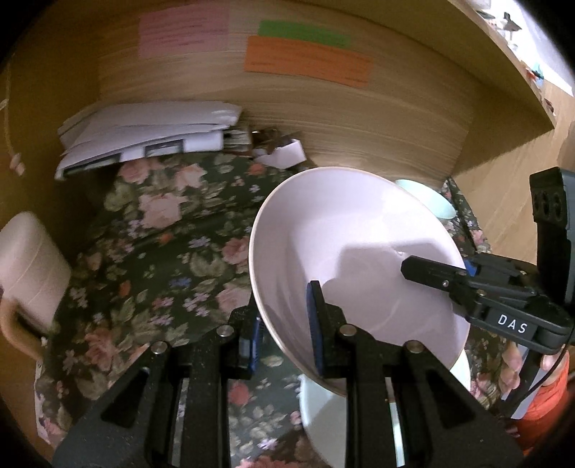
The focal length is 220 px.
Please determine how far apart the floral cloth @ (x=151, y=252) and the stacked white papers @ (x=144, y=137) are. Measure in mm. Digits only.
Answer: 145
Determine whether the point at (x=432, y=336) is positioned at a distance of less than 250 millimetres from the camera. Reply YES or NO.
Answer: YES
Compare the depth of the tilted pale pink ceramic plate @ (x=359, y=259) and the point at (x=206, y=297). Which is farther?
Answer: point at (x=206, y=297)
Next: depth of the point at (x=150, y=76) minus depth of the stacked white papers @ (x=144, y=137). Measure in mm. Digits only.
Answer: 55
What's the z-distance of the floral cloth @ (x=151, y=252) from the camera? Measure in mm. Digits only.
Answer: 246
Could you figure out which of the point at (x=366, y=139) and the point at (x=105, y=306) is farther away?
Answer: point at (x=366, y=139)
